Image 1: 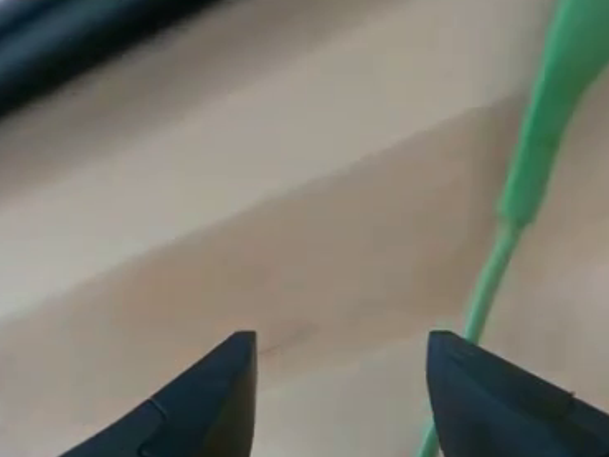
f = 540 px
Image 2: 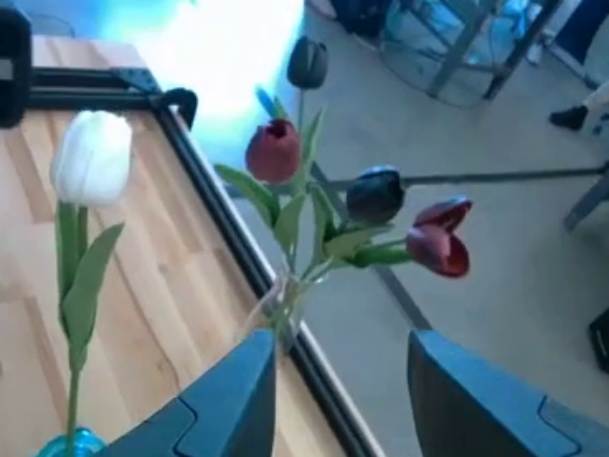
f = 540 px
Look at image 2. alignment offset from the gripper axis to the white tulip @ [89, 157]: 11 cm to the left, then 2 cm up.
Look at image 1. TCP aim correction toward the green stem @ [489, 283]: 3 cm to the right, then 1 cm up.
